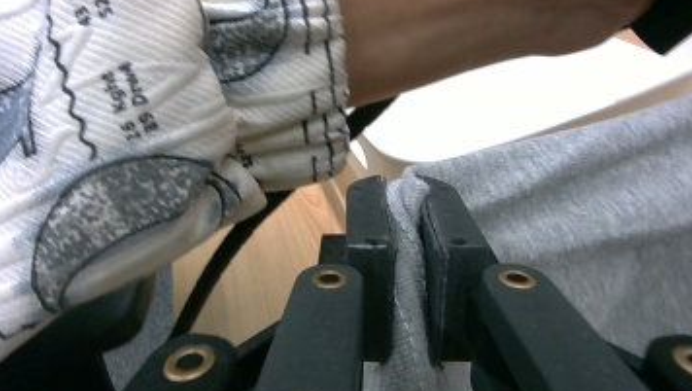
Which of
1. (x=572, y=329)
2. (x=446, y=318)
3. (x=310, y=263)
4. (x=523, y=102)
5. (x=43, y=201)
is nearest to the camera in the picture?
(x=572, y=329)

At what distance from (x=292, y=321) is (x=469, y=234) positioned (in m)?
0.041

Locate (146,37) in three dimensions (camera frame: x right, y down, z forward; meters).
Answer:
(-0.049, -0.039, 0.104)

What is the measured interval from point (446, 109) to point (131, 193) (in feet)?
1.214

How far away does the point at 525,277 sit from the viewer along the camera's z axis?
0.238 ft

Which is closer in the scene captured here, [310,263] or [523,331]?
[523,331]

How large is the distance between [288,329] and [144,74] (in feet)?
0.252

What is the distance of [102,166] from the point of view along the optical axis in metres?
0.106

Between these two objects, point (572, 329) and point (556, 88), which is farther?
point (556, 88)

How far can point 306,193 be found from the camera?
38.1 centimetres

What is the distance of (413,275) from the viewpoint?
0.307 feet

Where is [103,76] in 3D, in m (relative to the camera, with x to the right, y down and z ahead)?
(-0.059, -0.029, 0.103)

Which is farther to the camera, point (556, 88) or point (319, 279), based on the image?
point (556, 88)

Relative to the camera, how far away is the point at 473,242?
0.082 meters

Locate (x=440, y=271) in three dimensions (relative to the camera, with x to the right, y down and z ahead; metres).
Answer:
(0.019, 0.015, 0.084)

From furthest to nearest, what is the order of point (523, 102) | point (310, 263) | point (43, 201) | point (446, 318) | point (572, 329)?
point (523, 102)
point (310, 263)
point (43, 201)
point (446, 318)
point (572, 329)

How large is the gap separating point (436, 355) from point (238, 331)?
0.231 m

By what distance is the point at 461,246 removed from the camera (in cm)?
8.2

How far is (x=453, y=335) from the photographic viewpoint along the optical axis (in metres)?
0.085

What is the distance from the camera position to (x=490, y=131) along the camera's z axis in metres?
0.394

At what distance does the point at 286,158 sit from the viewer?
0.446ft

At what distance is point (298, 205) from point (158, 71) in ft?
0.880
